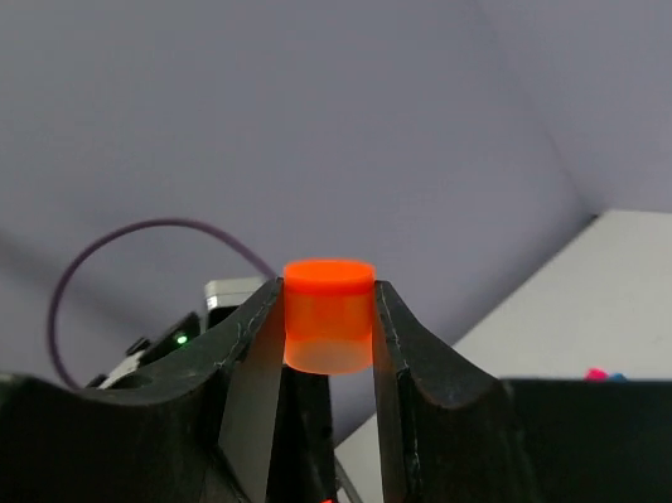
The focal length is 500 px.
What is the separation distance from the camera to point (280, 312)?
0.125 meters

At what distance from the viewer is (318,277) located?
13.4 cm

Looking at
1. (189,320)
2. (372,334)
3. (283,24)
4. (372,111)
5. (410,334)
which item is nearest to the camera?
(410,334)

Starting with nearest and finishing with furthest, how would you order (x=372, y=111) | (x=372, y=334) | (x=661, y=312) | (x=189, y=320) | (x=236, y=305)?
(x=372, y=334) < (x=236, y=305) < (x=189, y=320) < (x=661, y=312) < (x=372, y=111)

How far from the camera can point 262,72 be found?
77.7 cm

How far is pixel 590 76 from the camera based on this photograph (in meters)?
0.781

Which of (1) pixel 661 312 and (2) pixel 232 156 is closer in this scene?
(1) pixel 661 312

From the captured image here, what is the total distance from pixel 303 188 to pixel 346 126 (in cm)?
12.9

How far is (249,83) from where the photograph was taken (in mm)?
773

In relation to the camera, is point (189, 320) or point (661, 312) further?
point (661, 312)

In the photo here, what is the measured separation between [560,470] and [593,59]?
88.4cm

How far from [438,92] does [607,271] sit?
1.372 ft

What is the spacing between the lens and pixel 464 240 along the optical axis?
0.931m

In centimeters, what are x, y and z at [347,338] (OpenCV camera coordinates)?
(0.2, 1.7, 9.8)

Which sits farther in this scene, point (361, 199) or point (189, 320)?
point (361, 199)

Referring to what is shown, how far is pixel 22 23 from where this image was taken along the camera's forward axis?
670 mm

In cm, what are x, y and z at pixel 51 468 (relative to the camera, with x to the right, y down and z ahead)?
(-1.8, 1.4, 3.2)

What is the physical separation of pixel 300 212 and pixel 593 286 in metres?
0.486

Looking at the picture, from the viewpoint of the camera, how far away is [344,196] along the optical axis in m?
0.847

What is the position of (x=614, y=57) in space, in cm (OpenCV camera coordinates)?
(42.2, -29.4, 72.0)

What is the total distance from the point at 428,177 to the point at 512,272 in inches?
10.50

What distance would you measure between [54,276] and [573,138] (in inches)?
35.85

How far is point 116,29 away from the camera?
0.706 meters
